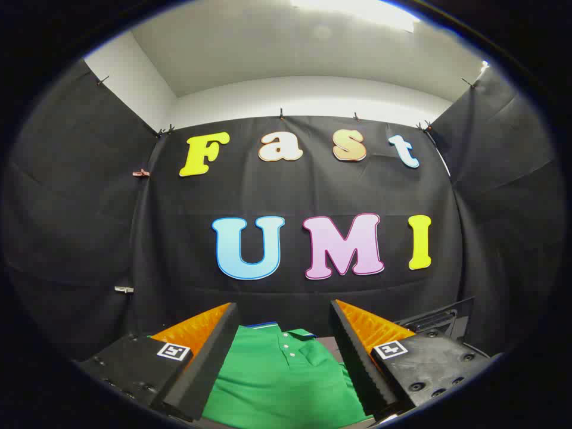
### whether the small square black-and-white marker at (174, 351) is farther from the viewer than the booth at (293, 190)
no

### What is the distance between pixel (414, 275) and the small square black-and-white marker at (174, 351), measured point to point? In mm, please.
1030 millimetres

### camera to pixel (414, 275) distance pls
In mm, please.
772 millimetres

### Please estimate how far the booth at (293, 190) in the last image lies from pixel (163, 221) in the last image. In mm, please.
654 millimetres

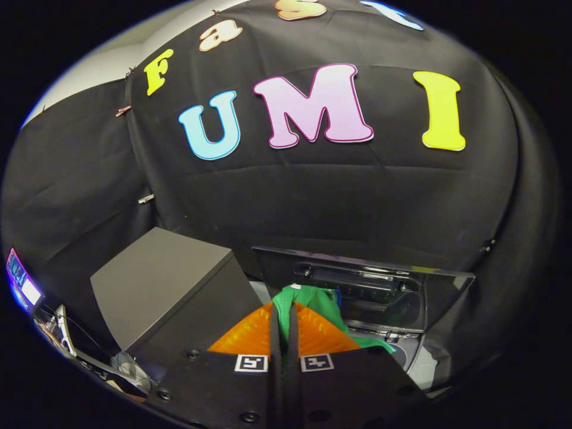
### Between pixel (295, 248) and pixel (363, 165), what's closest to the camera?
pixel (363, 165)

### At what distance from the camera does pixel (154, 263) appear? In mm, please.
323 millimetres

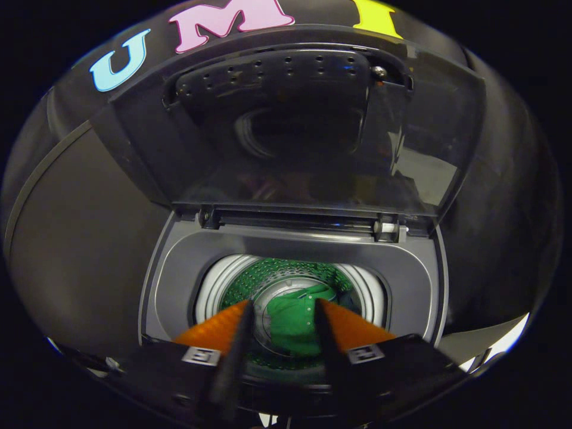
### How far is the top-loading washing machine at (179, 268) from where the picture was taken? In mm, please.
236 millimetres

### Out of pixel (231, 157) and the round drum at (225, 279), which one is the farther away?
the round drum at (225, 279)

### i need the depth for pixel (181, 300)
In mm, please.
225 millimetres

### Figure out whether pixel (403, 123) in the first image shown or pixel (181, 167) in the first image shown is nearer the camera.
pixel (181, 167) in the first image shown

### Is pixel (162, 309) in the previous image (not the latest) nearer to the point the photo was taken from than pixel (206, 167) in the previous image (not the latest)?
yes

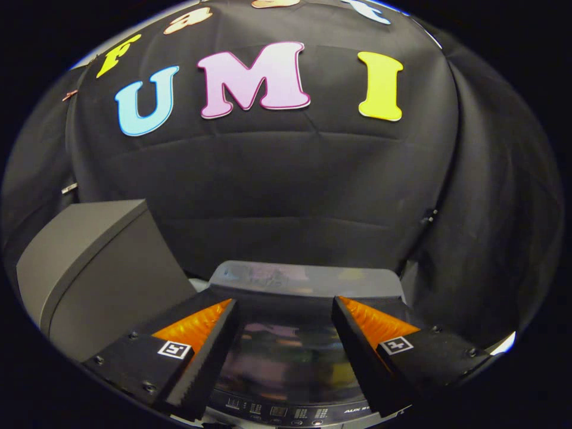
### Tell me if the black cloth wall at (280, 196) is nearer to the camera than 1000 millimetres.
yes

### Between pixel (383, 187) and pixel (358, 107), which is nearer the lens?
pixel (358, 107)

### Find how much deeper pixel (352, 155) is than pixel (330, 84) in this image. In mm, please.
139 millimetres

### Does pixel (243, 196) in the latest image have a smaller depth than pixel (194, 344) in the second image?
no

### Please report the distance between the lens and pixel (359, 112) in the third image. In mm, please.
119 millimetres

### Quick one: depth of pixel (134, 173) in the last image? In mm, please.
628 millimetres

